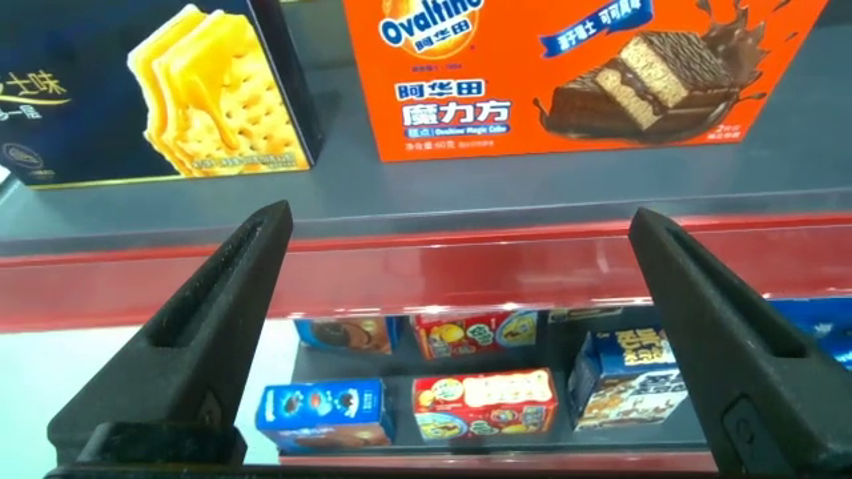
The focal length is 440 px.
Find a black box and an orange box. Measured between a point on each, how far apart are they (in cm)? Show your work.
Black box: at (147, 93), depth ≈ 22.5 cm
Orange box: at (585, 73), depth ≈ 21.8 cm
Offset across the image ≈ 22.4 cm
Depth offset = 22.5 - 21.8 = 0.7 cm
Straight-line distance = sqrt(offset across the image^2 + depth offset^2) = sqrt(22.4^2 + 0.7^2) = 22.4 cm
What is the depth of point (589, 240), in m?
0.22
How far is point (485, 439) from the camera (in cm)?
50.4
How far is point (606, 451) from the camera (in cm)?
48.6
